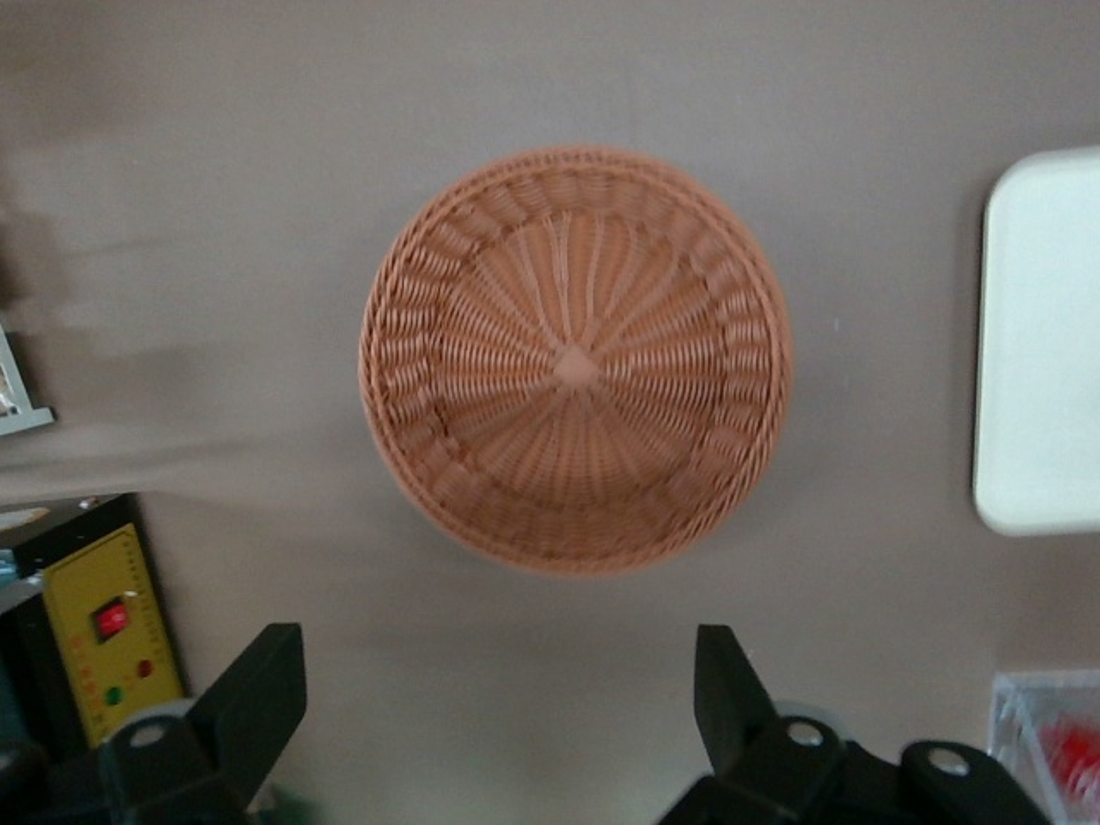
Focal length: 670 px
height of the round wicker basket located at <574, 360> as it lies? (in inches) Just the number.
2.3
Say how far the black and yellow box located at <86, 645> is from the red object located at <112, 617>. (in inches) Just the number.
1.2
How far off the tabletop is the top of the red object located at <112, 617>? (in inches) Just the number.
3.0
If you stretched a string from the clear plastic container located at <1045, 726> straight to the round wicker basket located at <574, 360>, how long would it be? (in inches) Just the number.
17.9
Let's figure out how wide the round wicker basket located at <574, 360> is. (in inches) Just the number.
11.3
